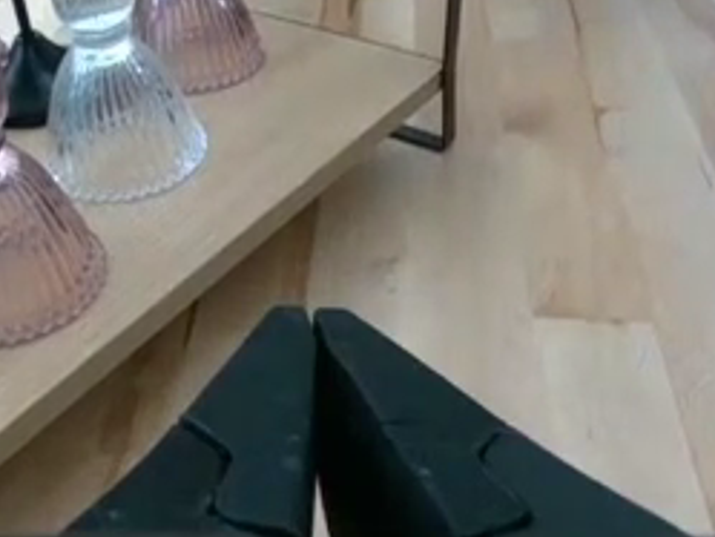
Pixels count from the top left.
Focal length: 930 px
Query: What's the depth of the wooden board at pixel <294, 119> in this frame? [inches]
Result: The wooden board at pixel <294, 119> sits about 16 in away.
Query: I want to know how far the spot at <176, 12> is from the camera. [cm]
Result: 42 cm, roughly.
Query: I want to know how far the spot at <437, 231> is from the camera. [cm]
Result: 42 cm, roughly.
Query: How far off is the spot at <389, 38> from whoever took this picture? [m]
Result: 0.57 m or so.
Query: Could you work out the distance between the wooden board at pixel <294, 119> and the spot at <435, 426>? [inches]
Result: I get 14 in.
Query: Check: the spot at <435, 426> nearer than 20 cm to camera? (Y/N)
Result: Y
